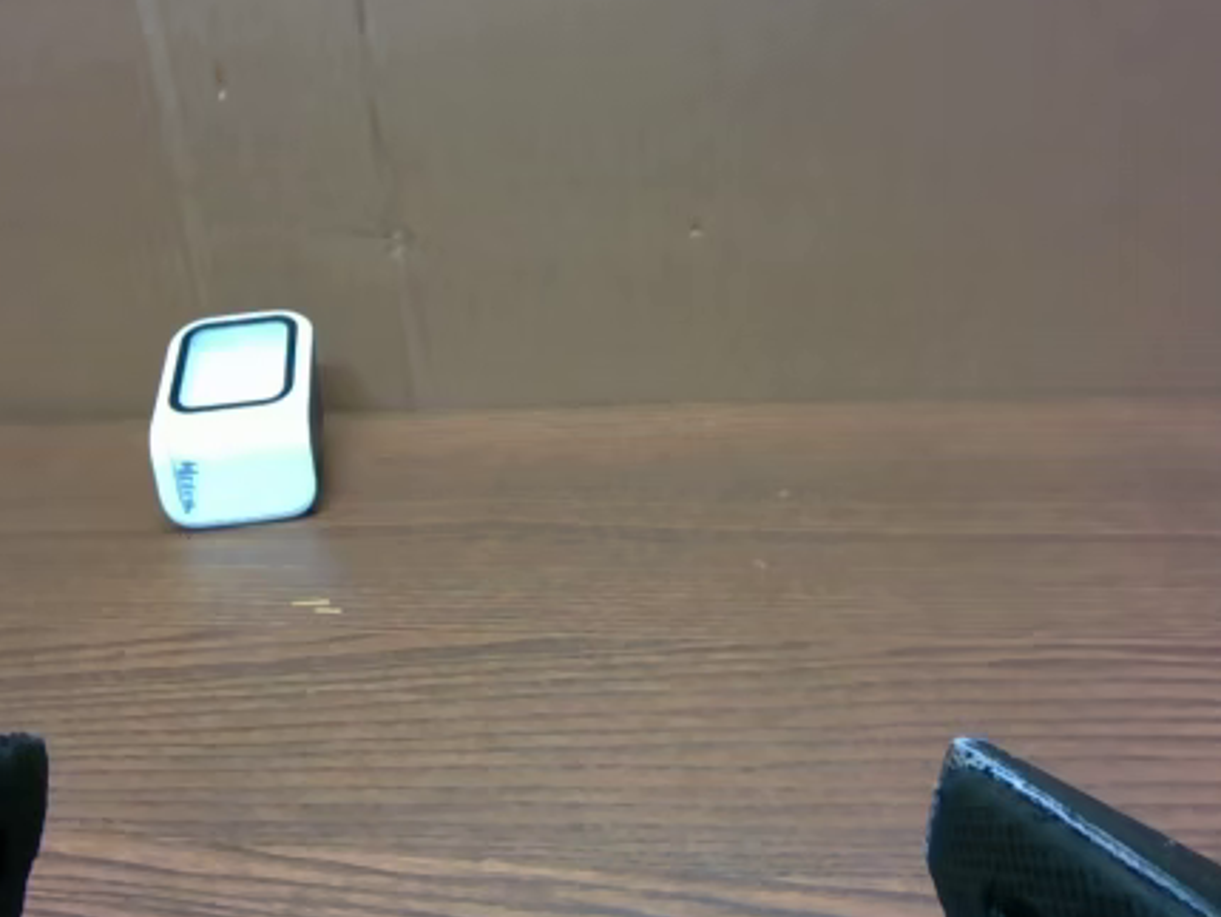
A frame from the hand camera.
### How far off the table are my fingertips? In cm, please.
The tips are 18.5 cm up.

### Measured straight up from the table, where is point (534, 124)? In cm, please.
Its height is 18.8 cm.

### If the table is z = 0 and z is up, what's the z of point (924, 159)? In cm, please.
Its height is 15.2 cm.

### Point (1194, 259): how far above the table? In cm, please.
Its height is 8.6 cm.

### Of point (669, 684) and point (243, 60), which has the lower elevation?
It's point (669, 684).

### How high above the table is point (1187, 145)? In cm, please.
Its height is 15.1 cm.

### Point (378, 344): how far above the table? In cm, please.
Its height is 4.9 cm.

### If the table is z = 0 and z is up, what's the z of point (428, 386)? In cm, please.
Its height is 1.7 cm.

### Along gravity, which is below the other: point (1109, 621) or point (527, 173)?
Point (1109, 621) is lower.

